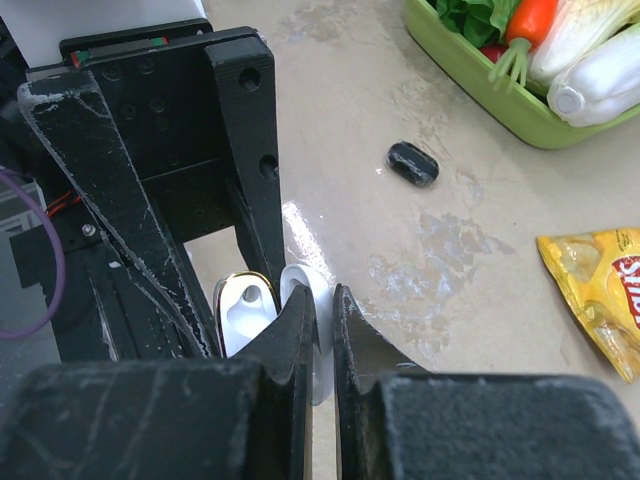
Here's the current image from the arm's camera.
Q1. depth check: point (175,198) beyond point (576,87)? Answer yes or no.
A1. No.

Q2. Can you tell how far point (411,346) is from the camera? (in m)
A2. 0.411

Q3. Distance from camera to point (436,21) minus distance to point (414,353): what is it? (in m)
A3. 0.077

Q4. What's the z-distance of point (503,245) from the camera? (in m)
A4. 0.459

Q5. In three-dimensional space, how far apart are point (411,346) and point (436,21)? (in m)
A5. 0.395

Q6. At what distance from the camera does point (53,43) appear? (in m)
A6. 0.122

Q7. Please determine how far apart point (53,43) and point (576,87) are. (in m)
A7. 0.437

